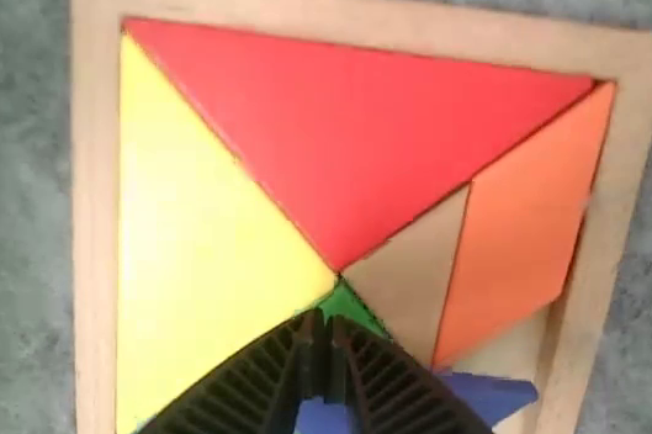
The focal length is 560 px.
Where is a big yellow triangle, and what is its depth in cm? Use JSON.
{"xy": [207, 254], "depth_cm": 12.8}
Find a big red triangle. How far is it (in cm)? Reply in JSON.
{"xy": [354, 130], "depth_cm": 11.9}
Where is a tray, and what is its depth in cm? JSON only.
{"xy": [366, 12], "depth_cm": 11.3}
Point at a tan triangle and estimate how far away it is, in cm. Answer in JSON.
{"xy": [409, 279], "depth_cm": 12.8}
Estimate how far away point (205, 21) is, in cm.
11.5
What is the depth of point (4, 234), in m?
0.136
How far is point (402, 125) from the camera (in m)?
0.119
